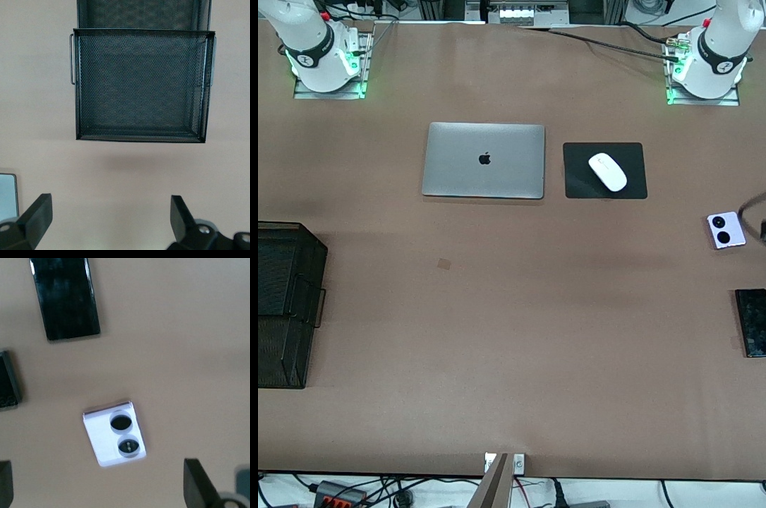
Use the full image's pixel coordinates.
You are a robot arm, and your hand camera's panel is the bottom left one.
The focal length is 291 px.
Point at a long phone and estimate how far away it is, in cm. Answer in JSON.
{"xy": [61, 274], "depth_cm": 37.2}
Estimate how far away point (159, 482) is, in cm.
46.9
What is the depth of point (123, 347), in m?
0.406
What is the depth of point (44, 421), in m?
0.441
